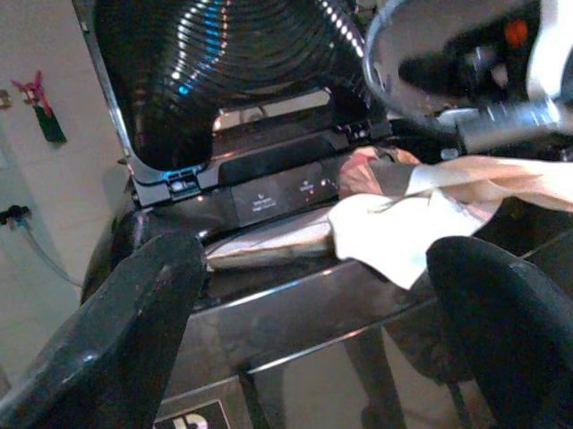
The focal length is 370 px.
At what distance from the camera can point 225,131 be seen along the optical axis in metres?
0.631

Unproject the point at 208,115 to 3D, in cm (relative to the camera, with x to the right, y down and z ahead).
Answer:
(-13.7, -16.5, 58.6)

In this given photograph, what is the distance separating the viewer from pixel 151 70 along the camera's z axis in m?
0.561

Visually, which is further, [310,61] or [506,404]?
[310,61]

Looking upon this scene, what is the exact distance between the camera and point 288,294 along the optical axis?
26.4 centimetres

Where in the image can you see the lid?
(234, 79)

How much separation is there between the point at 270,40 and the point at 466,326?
0.610 m

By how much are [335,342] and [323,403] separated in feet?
0.168

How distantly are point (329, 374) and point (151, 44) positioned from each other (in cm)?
54.8

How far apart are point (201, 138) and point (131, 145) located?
0.112 metres

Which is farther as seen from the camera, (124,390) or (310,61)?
(310,61)

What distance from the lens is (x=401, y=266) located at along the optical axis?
0.267 meters

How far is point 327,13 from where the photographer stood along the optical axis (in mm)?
625

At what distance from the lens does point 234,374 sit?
25.4 cm

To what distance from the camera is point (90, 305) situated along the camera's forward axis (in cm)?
6.4

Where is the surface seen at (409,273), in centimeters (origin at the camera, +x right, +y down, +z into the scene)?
(8.6, 4.1, 26.6)

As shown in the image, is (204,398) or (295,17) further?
(295,17)

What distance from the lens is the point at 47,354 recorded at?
0.183ft
